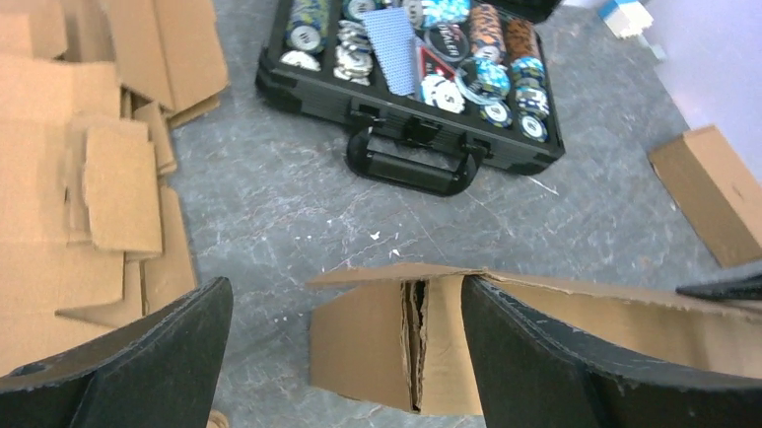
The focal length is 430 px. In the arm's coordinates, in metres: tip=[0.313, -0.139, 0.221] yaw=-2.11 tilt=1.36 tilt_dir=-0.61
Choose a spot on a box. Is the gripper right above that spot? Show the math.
Box: pixel (388, 347)
Spot straight below the gripper: (265, 373)
Offset right in the picture: about 0.035 m
Offset up in the picture: about -0.010 m, ignoring height (the point only appears above the landing spot because of the viewpoint)
Picture right, in the arm's axes = (cos(yaw), sin(yaw)) = (cos(-2.11), sin(-2.11)) = (-0.513, -0.858)
Picture up, in the arm's axes = (-sin(yaw), cos(yaw)) = (0.858, -0.513)
Move = offset right * picture right + offset up * picture up = 0.035 * (-0.513, -0.858) + (-0.010) * (0.858, -0.513) = (-0.027, -0.025) m
Goal = tip + move = (0.313, -0.139) + (-0.027, -0.025) = (0.286, -0.164) m
Distance to move = sqrt((-0.027)^2 + (-0.025)^2) = 0.037 m
Lined up (within 0.02 m)? 0.037 >= 0.02, so no
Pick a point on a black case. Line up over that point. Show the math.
Black case: pixel (302, 91)
Spot straight below the gripper: (265, 373)
Offset right in the picture: about 0.008 m
Offset up in the picture: about 0.241 m
Picture right, in the arm's axes = (cos(yaw), sin(yaw)) = (cos(-2.11), sin(-2.11)) = (-0.513, -0.858)
Picture up, in the arm's axes = (-sin(yaw), cos(yaw)) = (0.858, -0.513)
Move = offset right * picture right + offset up * picture up = 0.008 * (-0.513, -0.858) + 0.241 * (0.858, -0.513) = (0.203, -0.130) m
Goal = tip + move = (0.313, -0.139) + (0.203, -0.130) = (0.516, -0.269) m
Distance to move = sqrt(0.203^2 + (-0.130)^2) = 0.241 m
Lined up before the move (within 0.02 m)? 0.241 >= 0.02, so no
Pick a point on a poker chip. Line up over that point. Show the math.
Poker chip: pixel (496, 113)
Spot straight below the gripper: (265, 373)
Offset right in the picture: about 0.212 m
Offset up in the picture: about 0.259 m
Picture right, in the arm's axes = (cos(yaw), sin(yaw)) = (cos(-2.11), sin(-2.11)) = (-0.513, -0.858)
Picture up, in the arm's axes = (-sin(yaw), cos(yaw)) = (0.858, -0.513)
Move = offset right * picture right + offset up * picture up = 0.212 * (-0.513, -0.858) + 0.259 * (0.858, -0.513) = (0.113, -0.315) m
Goal = tip + move = (0.313, -0.139) + (0.113, -0.315) = (0.426, -0.454) m
Distance to move = sqrt(0.113^2 + (-0.315)^2) = 0.335 m
Lined up before the move (within 0.02 m)? 0.335 >= 0.02, so no
